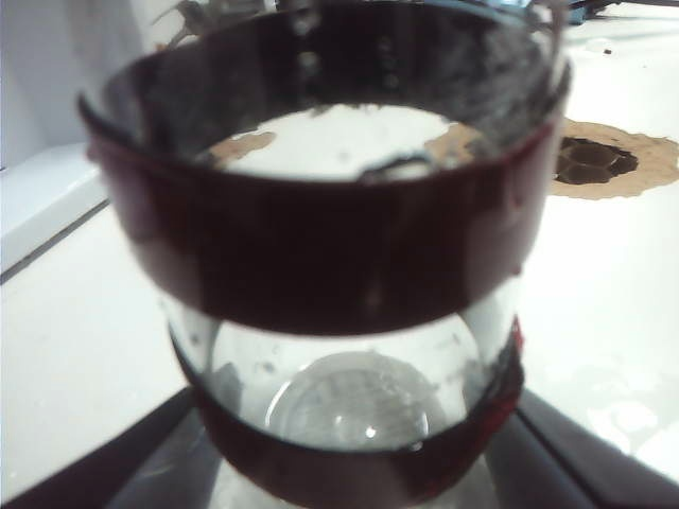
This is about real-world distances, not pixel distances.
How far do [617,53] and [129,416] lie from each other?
0.335m

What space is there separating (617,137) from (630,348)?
4.96 inches

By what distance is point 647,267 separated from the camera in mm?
163

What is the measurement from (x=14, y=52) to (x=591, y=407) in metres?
0.277

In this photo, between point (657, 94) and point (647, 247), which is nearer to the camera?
point (647, 247)

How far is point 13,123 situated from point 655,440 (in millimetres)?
289

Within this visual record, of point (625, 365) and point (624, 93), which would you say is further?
point (624, 93)

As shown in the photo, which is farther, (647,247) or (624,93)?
(624,93)

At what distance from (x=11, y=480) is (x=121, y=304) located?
6.8 cm

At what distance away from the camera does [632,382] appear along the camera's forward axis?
5.27 inches

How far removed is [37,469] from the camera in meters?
0.142

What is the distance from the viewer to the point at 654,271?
161 mm

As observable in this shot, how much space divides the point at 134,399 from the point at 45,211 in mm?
112

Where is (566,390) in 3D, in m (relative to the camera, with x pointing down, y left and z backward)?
(0.038, -0.060, -0.135)

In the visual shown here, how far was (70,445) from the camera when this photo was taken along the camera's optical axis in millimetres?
146

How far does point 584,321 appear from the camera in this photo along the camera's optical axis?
150mm

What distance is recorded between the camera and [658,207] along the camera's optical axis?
185 mm

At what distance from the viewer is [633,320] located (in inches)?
5.83

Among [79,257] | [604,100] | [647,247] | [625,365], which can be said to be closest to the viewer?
[625,365]

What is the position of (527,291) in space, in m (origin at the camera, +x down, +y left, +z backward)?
(0.012, -0.060, -0.162)

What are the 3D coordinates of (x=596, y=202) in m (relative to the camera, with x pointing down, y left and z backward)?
(-0.021, -0.098, -0.192)

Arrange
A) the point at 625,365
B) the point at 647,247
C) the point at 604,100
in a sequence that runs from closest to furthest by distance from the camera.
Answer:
the point at 625,365, the point at 647,247, the point at 604,100

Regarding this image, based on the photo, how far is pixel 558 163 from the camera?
214mm
